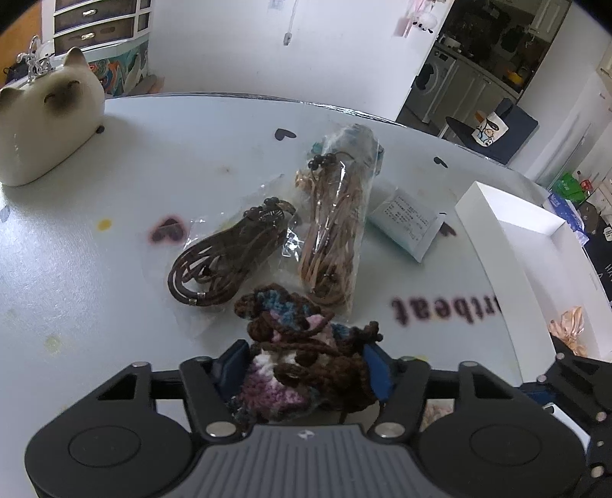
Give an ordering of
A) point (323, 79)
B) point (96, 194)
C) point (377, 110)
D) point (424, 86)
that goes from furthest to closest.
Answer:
point (424, 86)
point (377, 110)
point (323, 79)
point (96, 194)

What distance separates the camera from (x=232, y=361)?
0.364 feet

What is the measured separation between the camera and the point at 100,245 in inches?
7.32

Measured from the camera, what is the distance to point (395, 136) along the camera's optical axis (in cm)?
40.0

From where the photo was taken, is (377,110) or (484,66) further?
(484,66)

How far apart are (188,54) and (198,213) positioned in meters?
1.068

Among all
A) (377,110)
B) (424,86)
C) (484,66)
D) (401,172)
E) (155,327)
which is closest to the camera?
(155,327)

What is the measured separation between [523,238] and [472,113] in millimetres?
2192

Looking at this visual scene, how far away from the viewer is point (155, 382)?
0.085m

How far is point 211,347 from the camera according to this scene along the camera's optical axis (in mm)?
172

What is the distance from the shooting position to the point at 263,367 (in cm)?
12.4

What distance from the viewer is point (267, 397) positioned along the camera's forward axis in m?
0.115

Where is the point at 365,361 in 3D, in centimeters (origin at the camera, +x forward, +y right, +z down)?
(12.1, 2.7, 3.6)

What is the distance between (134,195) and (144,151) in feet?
0.237

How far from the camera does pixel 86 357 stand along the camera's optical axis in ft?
0.466

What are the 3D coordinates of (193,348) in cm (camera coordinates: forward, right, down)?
(16.8, -7.0, 4.3)

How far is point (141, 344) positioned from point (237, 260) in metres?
0.087

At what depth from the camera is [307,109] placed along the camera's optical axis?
37.7cm

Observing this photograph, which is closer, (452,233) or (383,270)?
(383,270)

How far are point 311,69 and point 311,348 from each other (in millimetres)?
1211

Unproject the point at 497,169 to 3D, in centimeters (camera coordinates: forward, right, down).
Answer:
(48.1, 41.4, -23.7)

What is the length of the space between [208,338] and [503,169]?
67.2 cm

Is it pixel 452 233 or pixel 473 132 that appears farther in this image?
pixel 473 132
